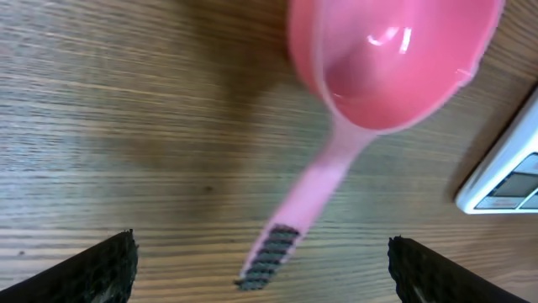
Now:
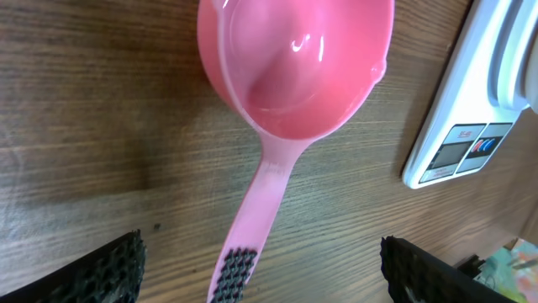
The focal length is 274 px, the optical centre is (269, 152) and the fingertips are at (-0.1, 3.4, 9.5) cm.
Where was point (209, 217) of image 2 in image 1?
[257, 192]
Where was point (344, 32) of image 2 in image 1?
[434, 29]
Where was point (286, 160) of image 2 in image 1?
[351, 147]
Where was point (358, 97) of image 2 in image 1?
[438, 96]
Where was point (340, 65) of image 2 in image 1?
[423, 62]
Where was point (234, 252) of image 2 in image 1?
[280, 228]
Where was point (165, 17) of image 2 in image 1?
out of view
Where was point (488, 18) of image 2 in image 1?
out of view
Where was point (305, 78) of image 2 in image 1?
[382, 71]
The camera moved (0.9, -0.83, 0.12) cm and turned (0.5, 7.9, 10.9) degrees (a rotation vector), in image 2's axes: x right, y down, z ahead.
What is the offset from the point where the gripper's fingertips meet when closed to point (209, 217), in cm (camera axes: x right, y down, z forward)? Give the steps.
Match in image 1: (257, 192)
Lens distortion: small
Corrected for the turn = (257, 192) rotated by (-0.5, -7.9, -10.9) degrees = (227, 200)
Shift in x = 227 - 209 = 18 px
Pixels from centre = 227 - 269 = -42 px
Depth = (focal length * move right - pixels from centre * move ahead) / shift = (274 * 0.9 - (-42) * 0.12) / 18 = (246.6 - (-5.04)) / 18 = 251.64 / 18 = 14.0 cm
Right of the camera = (x - centre x) * depth / focal length = (209 - 269) * 14.0 / 274 = -3.1 cm
Down from the camera = (y - centre y) * depth / focal length = (217 - 152) * 14.0 / 274 = 3.3 cm
Offset = (right, down, depth) - fingertips = (-3.1, 3.3, 14.0) - (-0.1, 3.4, 9.5) = (-3.0, -0.1, 4.5) cm
Between the fingers? no
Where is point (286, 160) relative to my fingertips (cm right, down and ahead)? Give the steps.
Match in image 1: (351, 147)
Lens distortion: small
Corrected for the turn = (351, 147) rotated by (-0.5, -7.9, -10.9) degrees = (309, 138)
Shift in x = 309 - 286 = 23 px
Pixels from centre = 309 - 269 = 40 px
Depth = (focal length * move right - pixels from centre * move ahead) / shift = (274 * 0.9 - 40 * 0.12) / 23 = (246.6 - 4.8) / 23 = 241.8 / 23 = 10.5 cm
Right of the camera = (x - centre x) * depth / focal length = (286 - 269) * 10.5 / 274 = 0.7 cm
Down from the camera = (y - centre y) * depth / focal length = (160 - 152) * 10.5 / 274 = 0.3 cm
Offset = (right, down, depth) - fingertips = (0.7, 0.3, 10.5) - (-0.1, 3.4, 9.5) = (0.8, -3.1, 1.0) cm
Between the fingers? no
